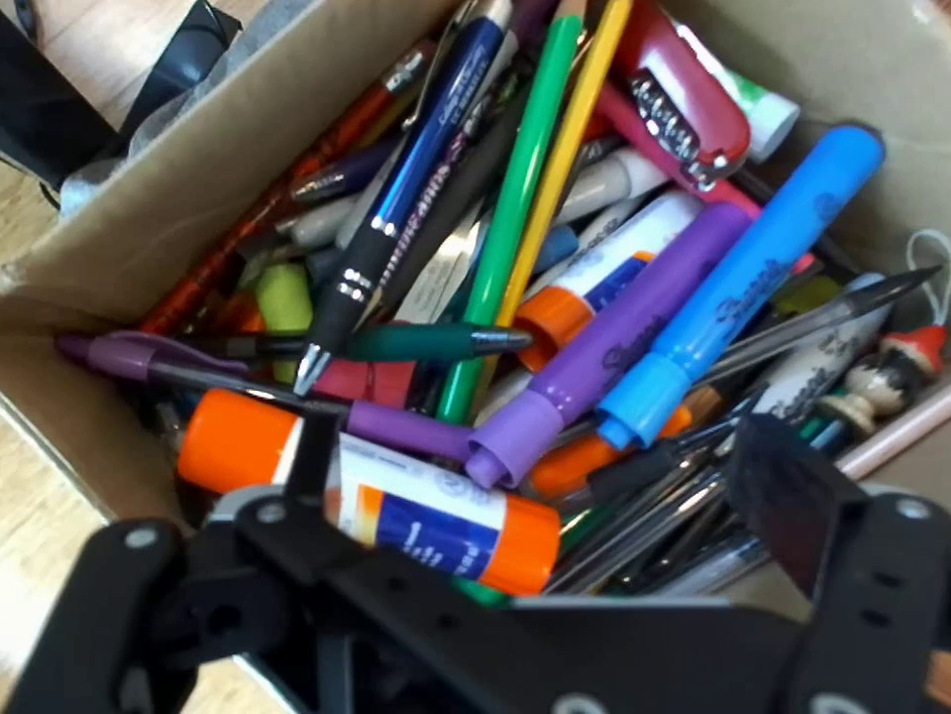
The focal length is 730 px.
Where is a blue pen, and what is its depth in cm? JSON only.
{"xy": [401, 188], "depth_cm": 20.6}
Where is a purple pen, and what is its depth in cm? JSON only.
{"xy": [258, 391], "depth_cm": 20.8}
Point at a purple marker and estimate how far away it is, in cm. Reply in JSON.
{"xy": [617, 335], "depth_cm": 20.7}
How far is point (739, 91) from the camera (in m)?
0.229
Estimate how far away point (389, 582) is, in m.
0.091
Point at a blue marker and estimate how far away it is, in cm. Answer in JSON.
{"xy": [743, 286], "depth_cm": 20.7}
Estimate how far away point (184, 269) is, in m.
0.225
